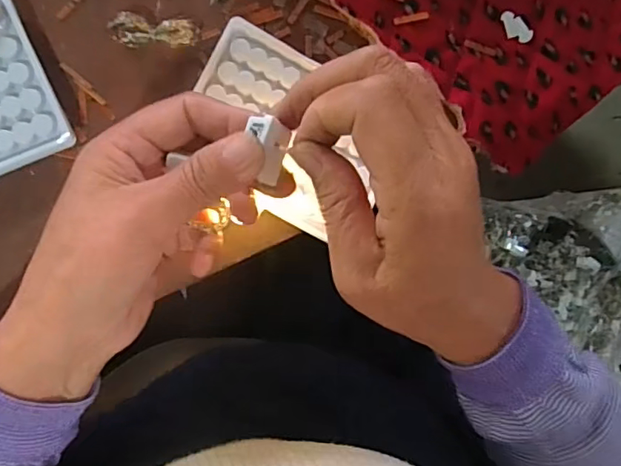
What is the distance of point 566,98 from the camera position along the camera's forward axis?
37.1cm

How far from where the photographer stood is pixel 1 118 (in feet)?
0.981

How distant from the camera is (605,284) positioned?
0.931 m

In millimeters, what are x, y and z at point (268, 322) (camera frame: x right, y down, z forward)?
(-31, 65, 384)

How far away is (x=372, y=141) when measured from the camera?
0.654ft

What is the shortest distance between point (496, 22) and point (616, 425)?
255 millimetres

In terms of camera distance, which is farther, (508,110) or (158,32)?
(508,110)

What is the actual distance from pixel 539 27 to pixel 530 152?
82 mm

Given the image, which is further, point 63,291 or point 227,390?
point 227,390

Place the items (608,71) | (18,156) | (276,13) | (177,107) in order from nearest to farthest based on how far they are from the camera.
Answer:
(177,107) → (18,156) → (276,13) → (608,71)

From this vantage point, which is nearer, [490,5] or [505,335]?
[505,335]

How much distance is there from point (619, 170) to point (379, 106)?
0.450 meters

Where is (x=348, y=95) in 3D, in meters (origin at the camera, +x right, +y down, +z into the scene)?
(0.014, -0.052, 0.204)

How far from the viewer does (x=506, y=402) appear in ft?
0.879

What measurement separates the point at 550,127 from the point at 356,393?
0.734ft

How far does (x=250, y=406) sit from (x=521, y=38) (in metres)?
0.308

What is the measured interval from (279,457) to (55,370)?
0.118 metres

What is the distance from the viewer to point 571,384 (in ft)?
0.871

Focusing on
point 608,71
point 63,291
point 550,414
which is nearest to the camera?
point 63,291

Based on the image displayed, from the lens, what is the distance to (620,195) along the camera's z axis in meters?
1.128

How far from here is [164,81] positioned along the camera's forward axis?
0.334m

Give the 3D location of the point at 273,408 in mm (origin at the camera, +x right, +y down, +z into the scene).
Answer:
(-27, 123, 370)

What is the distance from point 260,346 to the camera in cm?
38.0
